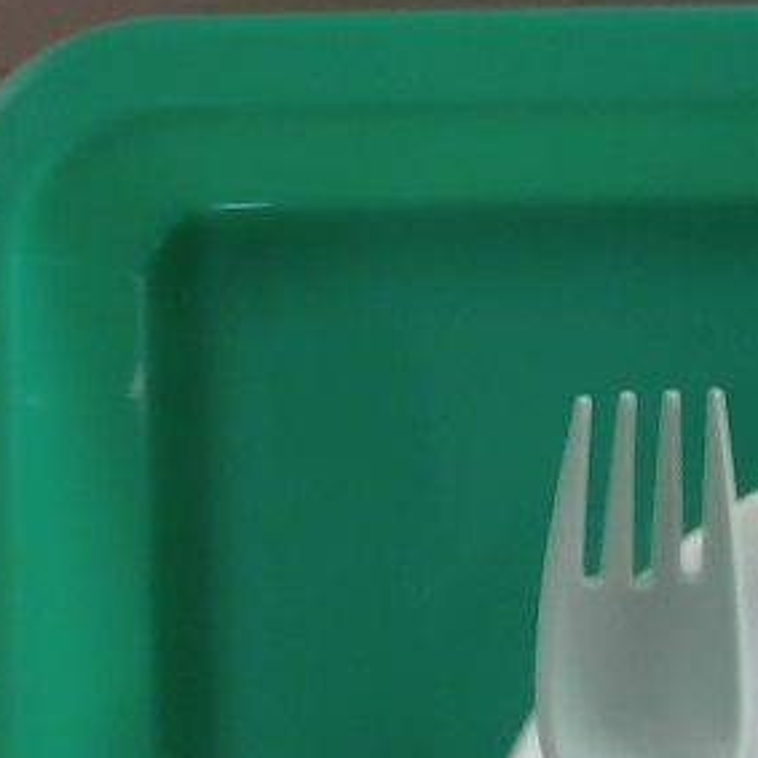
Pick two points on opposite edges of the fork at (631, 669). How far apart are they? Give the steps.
Physical size ~ 2.4 cm
Endpoints: (537, 669), (740, 669)
Size in pixels = 740 - 537 = 203 px
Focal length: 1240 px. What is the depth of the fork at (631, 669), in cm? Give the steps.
Depth = focal length * physical size / size in pixels = 1240 * 2.4 / 203 = 14.7 cm
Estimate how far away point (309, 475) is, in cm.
21.1
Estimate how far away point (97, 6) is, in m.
0.220
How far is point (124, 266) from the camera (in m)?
0.206
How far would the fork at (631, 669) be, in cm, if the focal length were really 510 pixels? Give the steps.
Depth = focal length * physical size / size in pixels = 510 * 2.4 / 203 = 6.0 cm
